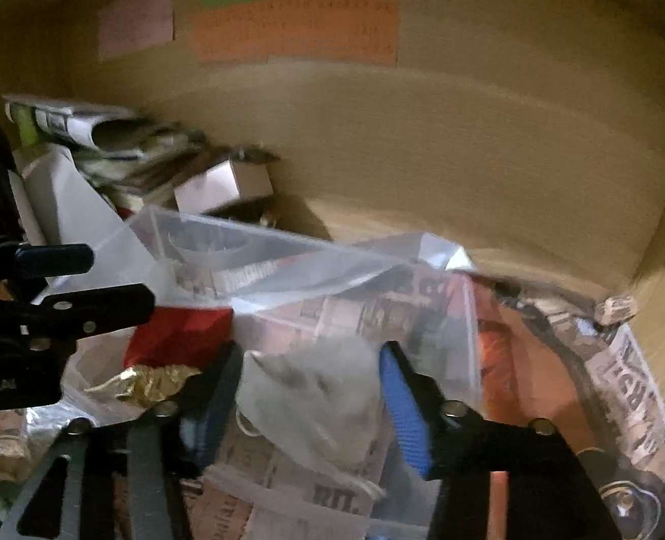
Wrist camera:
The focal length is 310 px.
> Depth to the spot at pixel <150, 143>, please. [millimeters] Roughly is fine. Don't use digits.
two hundred fifty-four millimetres
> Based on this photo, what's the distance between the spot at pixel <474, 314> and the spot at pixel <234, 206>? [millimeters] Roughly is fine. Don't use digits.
two hundred seventeen millimetres
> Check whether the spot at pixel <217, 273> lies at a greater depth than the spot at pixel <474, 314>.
yes
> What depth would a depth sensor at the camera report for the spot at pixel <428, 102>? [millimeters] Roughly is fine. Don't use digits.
two hundred thirty millimetres
